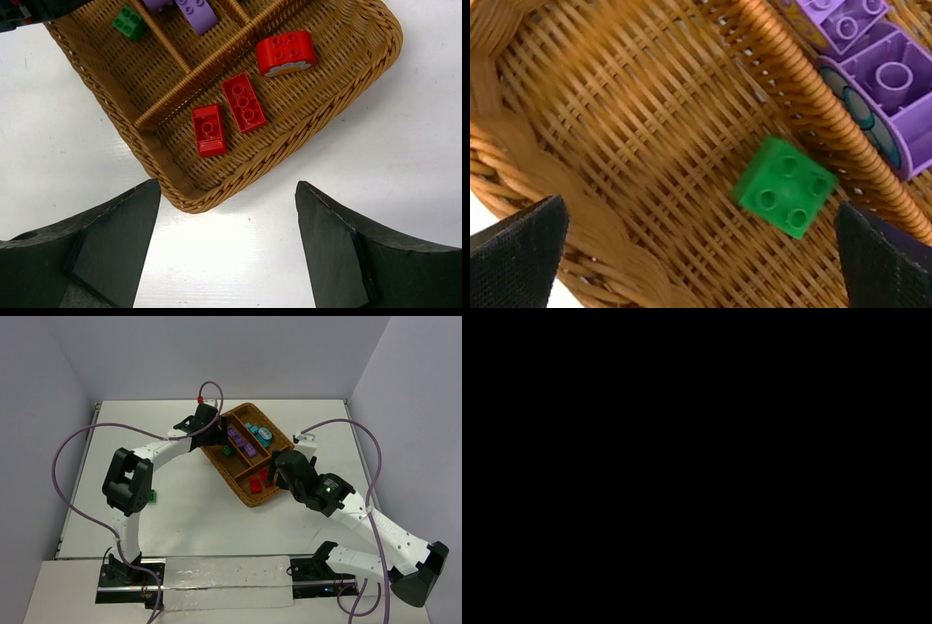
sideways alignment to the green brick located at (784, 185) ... Right 3.2 cm.
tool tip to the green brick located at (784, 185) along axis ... 3.4 cm.
